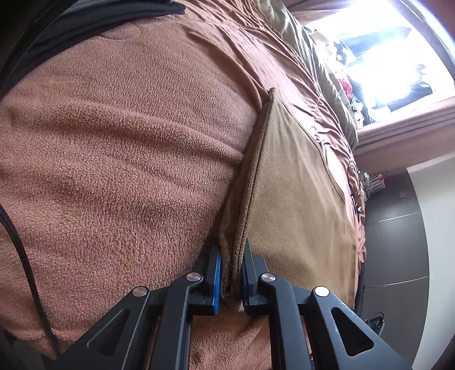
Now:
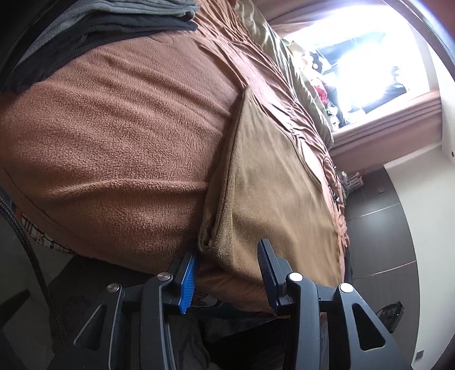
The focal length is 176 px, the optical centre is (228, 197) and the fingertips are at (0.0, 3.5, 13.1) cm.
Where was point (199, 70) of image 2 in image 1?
[176, 70]
